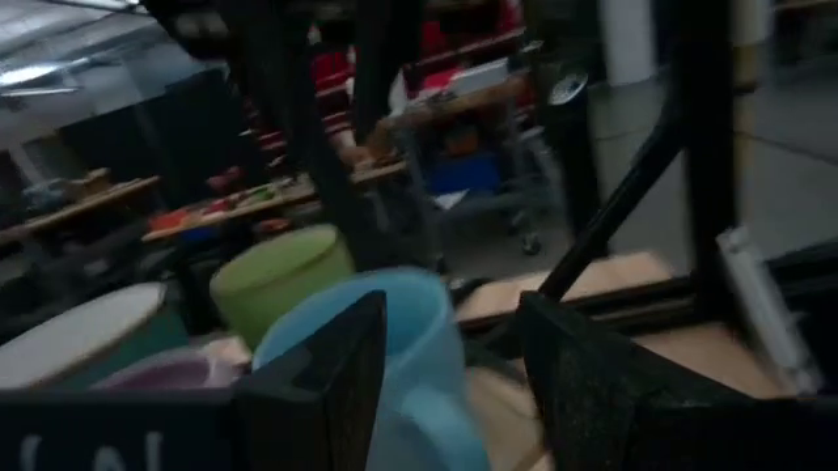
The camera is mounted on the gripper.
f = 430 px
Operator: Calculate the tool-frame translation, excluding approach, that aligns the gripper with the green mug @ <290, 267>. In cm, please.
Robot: left 8.9 cm, down 4.7 cm
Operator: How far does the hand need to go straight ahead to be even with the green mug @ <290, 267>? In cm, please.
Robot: 13.5 cm
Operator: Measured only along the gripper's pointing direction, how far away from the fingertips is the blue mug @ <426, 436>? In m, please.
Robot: 0.014 m
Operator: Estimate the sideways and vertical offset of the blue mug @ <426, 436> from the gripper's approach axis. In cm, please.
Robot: left 0.9 cm, down 5.5 cm
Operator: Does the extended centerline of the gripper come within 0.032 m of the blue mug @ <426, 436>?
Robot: no
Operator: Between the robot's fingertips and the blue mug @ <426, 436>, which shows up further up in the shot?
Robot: the robot's fingertips
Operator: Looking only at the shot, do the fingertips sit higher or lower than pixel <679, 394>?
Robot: higher
